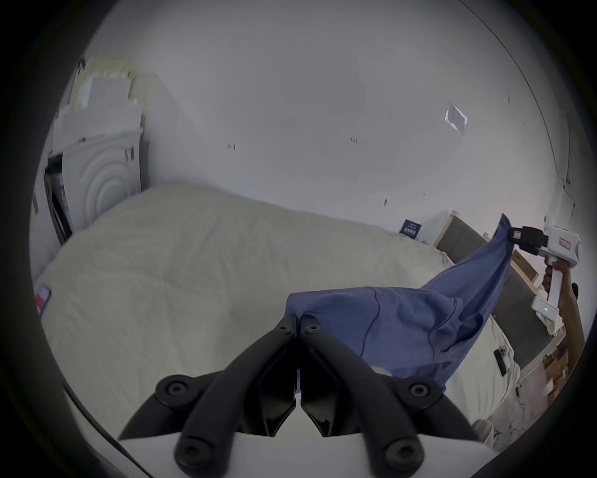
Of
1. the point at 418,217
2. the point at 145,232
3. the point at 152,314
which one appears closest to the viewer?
the point at 152,314

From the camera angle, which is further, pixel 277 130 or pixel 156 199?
pixel 277 130

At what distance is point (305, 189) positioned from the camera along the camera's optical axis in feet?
3.264

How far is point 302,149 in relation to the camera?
34.37 inches

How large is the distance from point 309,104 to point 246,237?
74.1 centimetres

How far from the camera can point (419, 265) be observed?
79.2cm

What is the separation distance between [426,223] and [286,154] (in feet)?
3.683

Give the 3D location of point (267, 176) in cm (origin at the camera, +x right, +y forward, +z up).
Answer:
(-17.5, 94.8, 35.6)

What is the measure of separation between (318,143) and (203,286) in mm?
856

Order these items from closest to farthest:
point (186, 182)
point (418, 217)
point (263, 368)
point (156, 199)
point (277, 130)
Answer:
1. point (263, 368)
2. point (156, 199)
3. point (277, 130)
4. point (186, 182)
5. point (418, 217)

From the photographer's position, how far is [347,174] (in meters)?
0.948

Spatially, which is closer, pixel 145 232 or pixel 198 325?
pixel 198 325

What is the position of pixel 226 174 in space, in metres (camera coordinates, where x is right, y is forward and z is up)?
(-0.420, 0.929, 0.381)

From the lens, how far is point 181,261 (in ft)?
1.428

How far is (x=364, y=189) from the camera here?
0.993 metres

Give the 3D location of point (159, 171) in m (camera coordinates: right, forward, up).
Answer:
(-0.932, 0.876, 0.455)

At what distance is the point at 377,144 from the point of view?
2.783 feet

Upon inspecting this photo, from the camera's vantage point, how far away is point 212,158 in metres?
0.875

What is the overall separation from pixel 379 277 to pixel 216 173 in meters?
1.006

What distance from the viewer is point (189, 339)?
0.281m

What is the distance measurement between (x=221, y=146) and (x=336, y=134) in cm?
63.8

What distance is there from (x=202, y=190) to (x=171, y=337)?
0.826m

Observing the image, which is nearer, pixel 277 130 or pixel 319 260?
pixel 319 260
